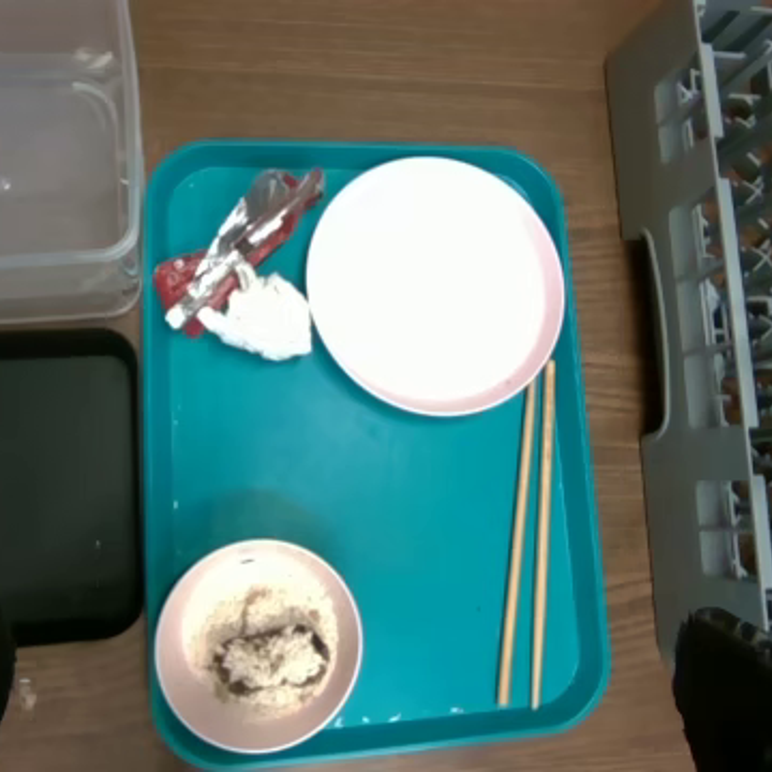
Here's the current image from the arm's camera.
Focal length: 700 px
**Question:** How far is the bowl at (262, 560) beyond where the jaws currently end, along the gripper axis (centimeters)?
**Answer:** Roughly 26.9cm.

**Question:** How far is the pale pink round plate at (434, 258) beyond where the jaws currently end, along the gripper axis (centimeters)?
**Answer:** Roughly 42.4cm.

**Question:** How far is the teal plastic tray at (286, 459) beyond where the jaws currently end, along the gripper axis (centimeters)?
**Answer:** Roughly 33.1cm.

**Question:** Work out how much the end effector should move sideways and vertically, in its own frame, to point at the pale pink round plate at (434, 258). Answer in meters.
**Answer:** Right 0.063m; down 0.066m.

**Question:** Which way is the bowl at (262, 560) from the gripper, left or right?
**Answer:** Left.

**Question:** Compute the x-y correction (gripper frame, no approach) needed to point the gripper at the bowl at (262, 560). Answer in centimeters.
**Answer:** Left 5.2cm; down 21.3cm.

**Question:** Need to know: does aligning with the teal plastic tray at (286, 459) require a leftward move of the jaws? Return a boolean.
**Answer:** True

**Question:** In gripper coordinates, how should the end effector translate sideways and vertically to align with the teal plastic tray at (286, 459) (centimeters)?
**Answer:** Left 4.1cm; down 17.8cm.

